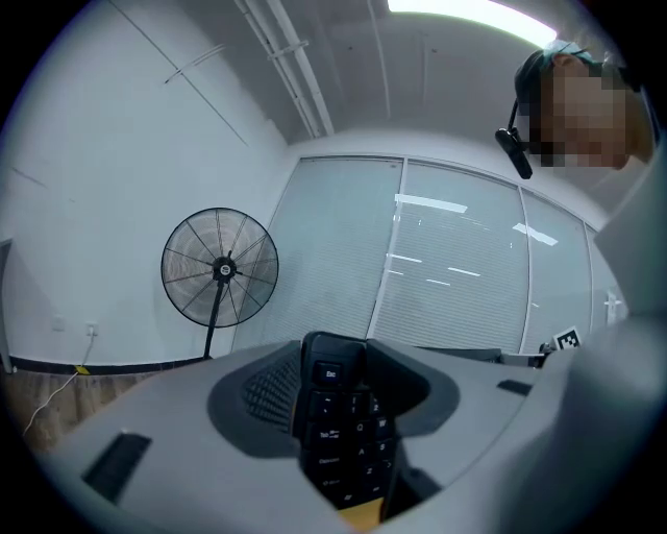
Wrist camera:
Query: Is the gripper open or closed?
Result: Closed around a keyboard
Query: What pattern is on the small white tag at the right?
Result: It has a black-and-white square marker pattern, like a fiducial tag.
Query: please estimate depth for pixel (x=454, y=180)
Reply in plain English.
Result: Estimated at 0.994 metres.
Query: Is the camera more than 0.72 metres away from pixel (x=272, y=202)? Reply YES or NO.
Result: YES
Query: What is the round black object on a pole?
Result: It is a standing fan with a wire guard.
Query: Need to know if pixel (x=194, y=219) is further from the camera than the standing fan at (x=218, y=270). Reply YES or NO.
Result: NO
